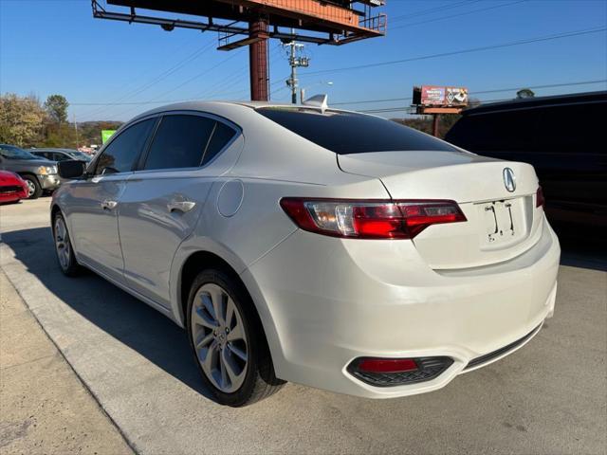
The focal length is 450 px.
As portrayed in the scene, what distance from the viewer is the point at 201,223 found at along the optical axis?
2305 mm

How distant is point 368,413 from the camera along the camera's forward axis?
2338 mm

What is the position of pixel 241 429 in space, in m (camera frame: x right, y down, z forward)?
(-0.30, 0.99, 2.21)

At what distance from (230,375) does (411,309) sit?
1.06 meters

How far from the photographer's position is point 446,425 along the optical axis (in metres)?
2.24

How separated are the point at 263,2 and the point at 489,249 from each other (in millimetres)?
27621

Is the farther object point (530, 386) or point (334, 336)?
point (530, 386)

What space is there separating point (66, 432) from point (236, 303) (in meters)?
1.05

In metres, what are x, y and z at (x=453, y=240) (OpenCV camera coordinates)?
(0.63, 0.05, 1.88)

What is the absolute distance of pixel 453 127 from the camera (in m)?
6.25

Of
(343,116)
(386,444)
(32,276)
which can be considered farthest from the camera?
(32,276)

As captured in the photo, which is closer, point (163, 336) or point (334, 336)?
point (334, 336)

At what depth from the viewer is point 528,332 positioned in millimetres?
2193

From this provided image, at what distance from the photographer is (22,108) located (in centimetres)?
5400

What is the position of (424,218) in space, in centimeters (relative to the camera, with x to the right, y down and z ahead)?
(49, -4, 181)

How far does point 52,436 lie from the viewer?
2.18 meters

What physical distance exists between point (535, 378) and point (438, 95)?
5858cm

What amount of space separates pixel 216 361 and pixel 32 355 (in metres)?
1.45

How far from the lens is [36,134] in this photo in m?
56.1

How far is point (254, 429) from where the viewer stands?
2209 mm

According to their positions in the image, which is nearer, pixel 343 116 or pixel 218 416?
pixel 218 416

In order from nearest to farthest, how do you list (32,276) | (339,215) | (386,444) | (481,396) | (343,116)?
(339,215) < (386,444) < (481,396) < (343,116) < (32,276)

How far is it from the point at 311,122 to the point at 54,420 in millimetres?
2076
